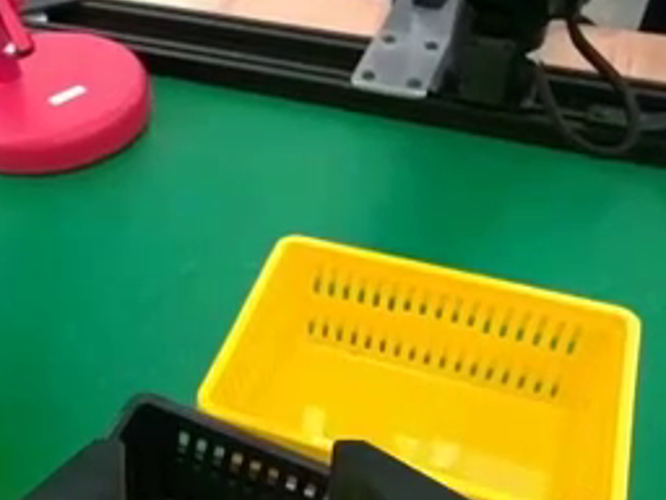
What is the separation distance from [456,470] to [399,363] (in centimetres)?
5.9

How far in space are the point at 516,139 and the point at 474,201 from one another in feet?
0.245

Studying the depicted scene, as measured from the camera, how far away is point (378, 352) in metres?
0.411

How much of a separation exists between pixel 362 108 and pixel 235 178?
0.374 ft

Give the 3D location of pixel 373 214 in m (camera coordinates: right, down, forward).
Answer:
(0.021, -0.020, 0.523)

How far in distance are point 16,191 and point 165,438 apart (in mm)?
270

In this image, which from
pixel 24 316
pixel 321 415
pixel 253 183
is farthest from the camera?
pixel 253 183

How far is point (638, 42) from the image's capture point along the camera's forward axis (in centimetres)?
69.2

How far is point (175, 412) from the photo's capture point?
30.1 centimetres

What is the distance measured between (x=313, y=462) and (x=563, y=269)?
0.246 metres

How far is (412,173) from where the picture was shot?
1.826ft

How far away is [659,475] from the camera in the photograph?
0.395m

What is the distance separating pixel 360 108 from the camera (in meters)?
0.607

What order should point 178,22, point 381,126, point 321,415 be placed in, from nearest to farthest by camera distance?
point 321,415 → point 381,126 → point 178,22

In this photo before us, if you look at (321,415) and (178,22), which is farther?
(178,22)

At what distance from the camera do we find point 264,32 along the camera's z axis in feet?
2.166

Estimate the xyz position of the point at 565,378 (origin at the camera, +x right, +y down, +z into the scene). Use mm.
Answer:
(98, 57, 394)

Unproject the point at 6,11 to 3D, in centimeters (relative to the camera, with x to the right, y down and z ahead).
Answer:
(-20.5, -15.2, 51.7)

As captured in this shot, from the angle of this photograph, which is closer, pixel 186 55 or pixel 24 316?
pixel 24 316

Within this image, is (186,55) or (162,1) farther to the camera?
(162,1)

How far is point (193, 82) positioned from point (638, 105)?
0.965 feet

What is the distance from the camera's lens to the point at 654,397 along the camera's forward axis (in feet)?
1.413

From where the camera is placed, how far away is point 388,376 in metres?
0.410
